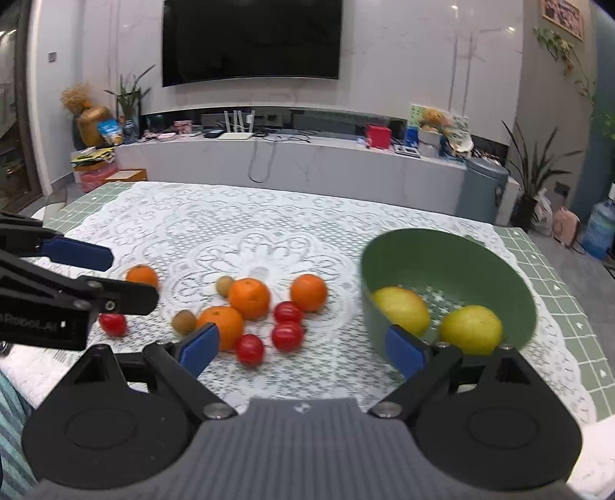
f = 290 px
Determine the bigger item in real life: the orange at 248,294 or the tomato at 250,348.
a. the orange
b. the tomato
a
Say whether the tomato at 250,348 appears up or down from the bowl at 453,271 in the image.
a. down
b. up
a
If the robot picked up the bowl at 453,271, which horizontal direction would it need to carry it to reach the tomato at 250,348?
a. left
b. right
a
With the bowl at 453,271 as the reference, is the orange at 248,294 to its left or right in the image?
a. left
b. right
a
